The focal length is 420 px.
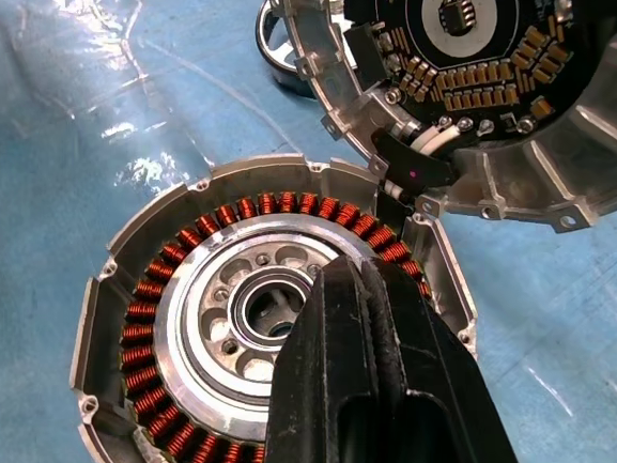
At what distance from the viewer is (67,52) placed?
0.739ft

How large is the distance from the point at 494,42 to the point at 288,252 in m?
0.07

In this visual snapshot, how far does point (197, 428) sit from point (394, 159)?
0.08 meters

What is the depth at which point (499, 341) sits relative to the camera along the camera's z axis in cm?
12.0

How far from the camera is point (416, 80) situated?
0.320 ft

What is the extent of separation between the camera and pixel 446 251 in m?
0.11

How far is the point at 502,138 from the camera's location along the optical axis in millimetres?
89

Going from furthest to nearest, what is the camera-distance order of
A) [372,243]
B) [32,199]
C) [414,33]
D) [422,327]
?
1. [32,199]
2. [372,243]
3. [414,33]
4. [422,327]

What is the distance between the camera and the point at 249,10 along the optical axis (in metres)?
0.23

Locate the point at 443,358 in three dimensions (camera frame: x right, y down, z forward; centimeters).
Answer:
(2.0, 1.9, 6.3)

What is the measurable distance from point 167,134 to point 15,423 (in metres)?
0.12

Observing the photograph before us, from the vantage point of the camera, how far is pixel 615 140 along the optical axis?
69 mm

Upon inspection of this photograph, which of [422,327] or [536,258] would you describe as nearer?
[422,327]

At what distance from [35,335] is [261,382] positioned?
0.08 meters

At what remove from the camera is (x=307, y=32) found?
10.5 centimetres

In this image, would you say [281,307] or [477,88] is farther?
[281,307]

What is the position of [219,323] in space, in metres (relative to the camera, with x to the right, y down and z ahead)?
(-0.023, 0.024, 0.108)

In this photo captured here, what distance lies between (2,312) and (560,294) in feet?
0.58

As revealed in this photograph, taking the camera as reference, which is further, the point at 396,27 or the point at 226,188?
the point at 226,188

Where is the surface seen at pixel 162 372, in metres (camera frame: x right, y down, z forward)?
(-0.035, 0.034, 0.100)

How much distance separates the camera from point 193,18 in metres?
0.23

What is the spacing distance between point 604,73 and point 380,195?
0.06m

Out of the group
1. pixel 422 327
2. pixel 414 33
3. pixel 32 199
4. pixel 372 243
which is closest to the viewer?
pixel 422 327
